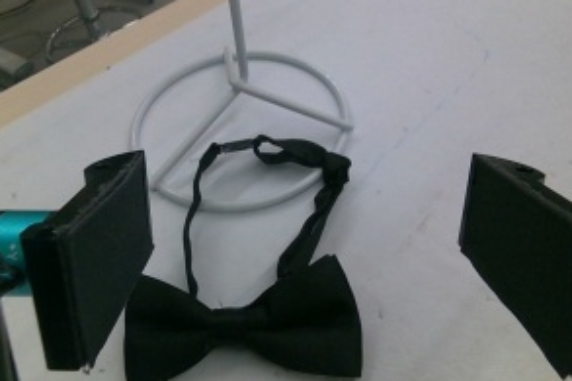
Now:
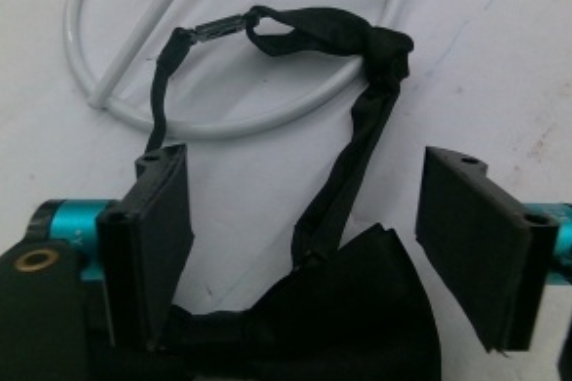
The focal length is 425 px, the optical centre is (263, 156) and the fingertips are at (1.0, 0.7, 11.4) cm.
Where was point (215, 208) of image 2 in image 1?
[228, 253]
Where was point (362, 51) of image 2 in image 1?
[321, 165]
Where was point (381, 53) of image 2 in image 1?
[333, 167]
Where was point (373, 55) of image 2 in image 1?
[328, 168]
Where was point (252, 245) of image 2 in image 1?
[250, 277]
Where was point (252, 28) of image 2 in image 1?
[257, 147]
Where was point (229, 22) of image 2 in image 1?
[243, 142]
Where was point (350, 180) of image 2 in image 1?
[311, 233]
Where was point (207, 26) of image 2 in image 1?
[230, 143]
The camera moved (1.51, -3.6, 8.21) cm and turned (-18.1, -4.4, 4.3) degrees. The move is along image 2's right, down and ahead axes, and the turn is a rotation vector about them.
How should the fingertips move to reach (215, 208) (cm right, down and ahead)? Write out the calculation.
In image 1: (228, 253)
Lens distortion: small
Without the rotation = (228, 253) rotated by (18.1, 4.4, -4.3) degrees = (264, 118)
Shift in y = 118 − 208 = -90 px
Pixels from centre = 118 − 156 = -38 px
Depth = (focal length × move down − pixels from centre × move ahead) / shift = (425 × (-3.6) − (-38) × 8.21) / (-90) = (-1530 − (-311.98)) / (-90) = -1218.02 / (-90) = 13.5 cm
Right of the camera = (x − centre x) × depth / focal length = (215 − 263) × 13.5 / 425 = -1.5 cm
Down from the camera = (y − centre y) × depth / focal length = (208 − 156) × 13.5 / 425 = 1.7 cm
From the fingertips = (right, down, depth) − fingertips = (-1.5, 1.7, 13.5) − (1.0, 0.7, 11.4) = (-2.5, 1.0, 2.1) cm
Would closing now pinch that exact spot? no
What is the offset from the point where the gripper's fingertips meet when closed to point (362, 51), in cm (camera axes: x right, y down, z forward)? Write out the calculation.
In image 1: (321, 165)
Lens distortion: small
Without the rotation = (321, 165) rotated by (18.1, 4.4, -4.3) degrees = (354, 20)
Shift in y = 20 − 51 = -31 px
Pixels from centre = 20 − 156 = -136 px
Depth = (focal length × move down − pixels from centre × move ahead) / shift = (425 × (-3.6) − (-136) × 8.21) / (-31) = (-1530 − (-1116.56)) / (-31) = -413.44 / (-31) = 13.3 cm
Right of the camera = (x − centre x) × depth / focal length = (362 − 263) × 13.3 / 425 = 3.1 cm
Down from the camera = (y − centre y) × depth / focal length = (51 − 156) × 13.3 / 425 = -3.3 cm
From the fingertips = (right, down, depth) − fingertips = (3.1, -3.3, 13.3) − (1.0, 0.7, 11.4) = (2.1, -4.0, 1.9) cm
Would closing now pinch that exact spot? no
